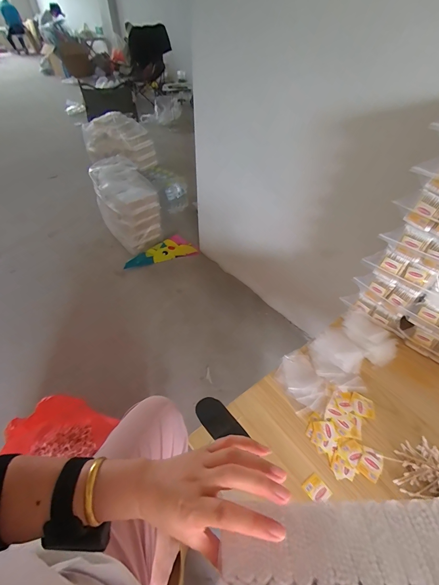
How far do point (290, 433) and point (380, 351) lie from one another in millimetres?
312

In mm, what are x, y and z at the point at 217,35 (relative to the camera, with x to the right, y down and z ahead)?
(-8, -941, 1081)

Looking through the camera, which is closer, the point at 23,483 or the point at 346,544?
the point at 346,544

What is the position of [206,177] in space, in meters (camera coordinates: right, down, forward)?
(-0.066, -0.582, 1.480)

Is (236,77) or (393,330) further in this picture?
(236,77)

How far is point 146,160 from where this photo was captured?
2.23 metres

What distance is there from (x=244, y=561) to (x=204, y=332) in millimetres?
1292

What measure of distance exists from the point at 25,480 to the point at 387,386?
716 mm

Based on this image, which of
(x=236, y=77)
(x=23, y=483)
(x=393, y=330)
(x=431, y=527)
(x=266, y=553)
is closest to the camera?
(x=431, y=527)

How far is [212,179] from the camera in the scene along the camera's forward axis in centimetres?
148.7

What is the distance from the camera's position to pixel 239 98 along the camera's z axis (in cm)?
124.4

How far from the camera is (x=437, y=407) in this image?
644 mm

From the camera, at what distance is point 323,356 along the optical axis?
71.5 centimetres

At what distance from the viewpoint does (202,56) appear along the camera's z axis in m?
1.13

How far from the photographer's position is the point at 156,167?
7.132 ft

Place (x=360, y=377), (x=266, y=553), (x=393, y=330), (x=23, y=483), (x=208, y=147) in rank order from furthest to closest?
(x=208, y=147), (x=393, y=330), (x=360, y=377), (x=23, y=483), (x=266, y=553)

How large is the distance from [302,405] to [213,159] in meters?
1.21

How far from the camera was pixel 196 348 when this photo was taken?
149.1 cm

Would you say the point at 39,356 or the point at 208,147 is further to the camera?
the point at 208,147

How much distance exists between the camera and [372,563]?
0.21 metres

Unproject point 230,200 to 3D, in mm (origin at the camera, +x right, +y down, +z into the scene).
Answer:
(56, -475, 1515)

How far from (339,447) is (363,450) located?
0.05m

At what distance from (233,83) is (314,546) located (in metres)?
1.44
